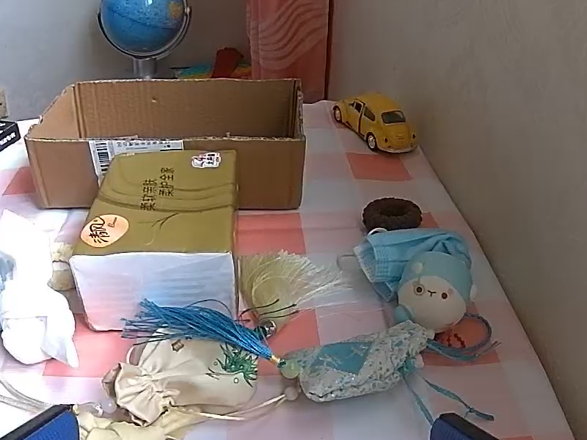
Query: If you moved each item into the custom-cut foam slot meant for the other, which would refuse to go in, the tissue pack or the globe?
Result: the globe
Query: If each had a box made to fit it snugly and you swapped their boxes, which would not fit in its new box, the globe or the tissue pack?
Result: the globe
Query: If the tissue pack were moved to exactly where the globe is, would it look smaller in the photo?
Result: yes
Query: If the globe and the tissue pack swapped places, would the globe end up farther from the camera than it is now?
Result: no
